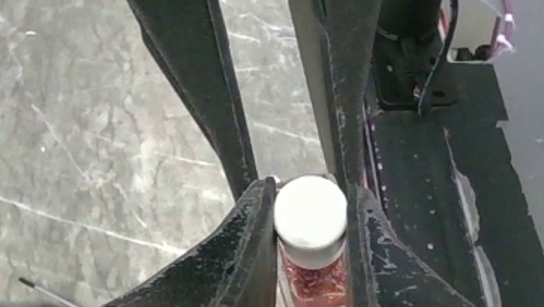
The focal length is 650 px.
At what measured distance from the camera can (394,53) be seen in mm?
567

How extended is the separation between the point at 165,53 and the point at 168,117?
0.40 m

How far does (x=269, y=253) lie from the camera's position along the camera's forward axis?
3.97 inches

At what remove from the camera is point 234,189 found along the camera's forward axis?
16.6 cm

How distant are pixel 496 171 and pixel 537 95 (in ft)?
0.33

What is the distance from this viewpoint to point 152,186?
19.99 inches

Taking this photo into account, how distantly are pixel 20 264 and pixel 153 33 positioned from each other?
37.6 centimetres

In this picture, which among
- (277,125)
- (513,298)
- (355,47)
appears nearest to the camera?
(355,47)

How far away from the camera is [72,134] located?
0.53 m

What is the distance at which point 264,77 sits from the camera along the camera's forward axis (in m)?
0.57

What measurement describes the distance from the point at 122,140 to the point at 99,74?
0.07 m

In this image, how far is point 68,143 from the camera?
1.736 feet

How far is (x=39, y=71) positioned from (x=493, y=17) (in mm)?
419

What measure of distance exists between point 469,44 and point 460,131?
103 millimetres

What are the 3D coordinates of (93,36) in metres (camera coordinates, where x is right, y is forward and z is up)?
(-0.157, 0.594, 0.105)

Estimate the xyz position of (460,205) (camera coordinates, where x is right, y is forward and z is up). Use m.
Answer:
(0.148, 0.497, -0.041)

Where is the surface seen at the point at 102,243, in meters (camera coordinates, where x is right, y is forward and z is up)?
(-0.119, 0.481, -0.064)

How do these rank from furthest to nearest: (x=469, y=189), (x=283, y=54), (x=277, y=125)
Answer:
(x=283, y=54)
(x=277, y=125)
(x=469, y=189)

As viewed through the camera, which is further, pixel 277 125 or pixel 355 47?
pixel 277 125

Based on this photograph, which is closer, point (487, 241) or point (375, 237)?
point (375, 237)

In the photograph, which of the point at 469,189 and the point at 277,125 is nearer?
the point at 469,189

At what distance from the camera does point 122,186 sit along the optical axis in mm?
507

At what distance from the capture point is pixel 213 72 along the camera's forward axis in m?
0.15
